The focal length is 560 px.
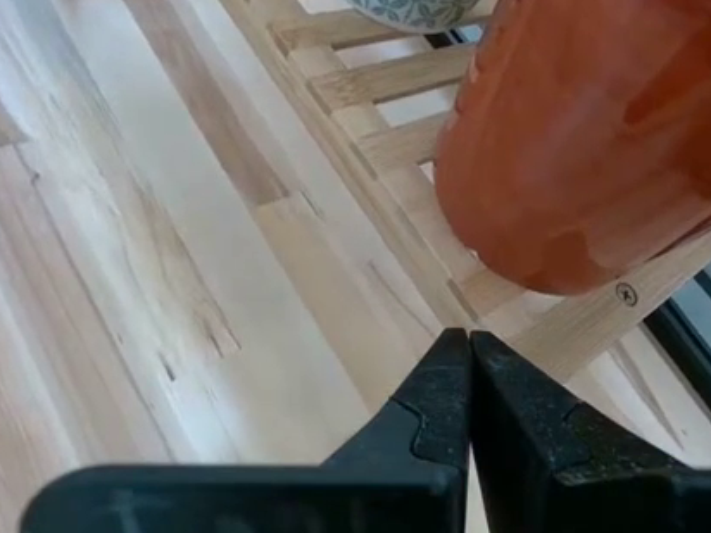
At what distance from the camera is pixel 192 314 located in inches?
12.68

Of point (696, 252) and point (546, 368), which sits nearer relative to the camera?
point (546, 368)

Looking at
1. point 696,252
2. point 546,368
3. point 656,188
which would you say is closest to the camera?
point 656,188

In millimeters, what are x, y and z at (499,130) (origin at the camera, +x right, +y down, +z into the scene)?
(37, -35, 138)

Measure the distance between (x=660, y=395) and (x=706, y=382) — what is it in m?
0.042

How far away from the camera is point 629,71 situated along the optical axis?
0.332 feet

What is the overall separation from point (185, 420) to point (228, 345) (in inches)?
1.77

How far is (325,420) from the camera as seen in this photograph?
31.0 cm

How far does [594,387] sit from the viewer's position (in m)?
0.369

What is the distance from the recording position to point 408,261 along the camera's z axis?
17.7 cm

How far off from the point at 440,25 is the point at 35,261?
24.4 centimetres

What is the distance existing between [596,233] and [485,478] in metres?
0.080

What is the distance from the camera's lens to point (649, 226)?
132 millimetres

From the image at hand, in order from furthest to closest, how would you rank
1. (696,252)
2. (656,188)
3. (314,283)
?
(314,283), (696,252), (656,188)

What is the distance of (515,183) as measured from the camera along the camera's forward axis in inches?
5.58

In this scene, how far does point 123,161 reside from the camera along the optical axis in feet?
1.188

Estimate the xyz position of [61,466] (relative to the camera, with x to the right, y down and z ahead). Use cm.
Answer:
(-13.2, 9.1, 27.0)

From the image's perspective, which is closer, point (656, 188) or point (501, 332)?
point (656, 188)

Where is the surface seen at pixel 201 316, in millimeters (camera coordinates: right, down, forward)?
(-85, 28, 323)

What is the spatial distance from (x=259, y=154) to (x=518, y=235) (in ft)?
0.890

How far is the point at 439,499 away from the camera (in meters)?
0.035

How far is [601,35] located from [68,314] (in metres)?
0.291
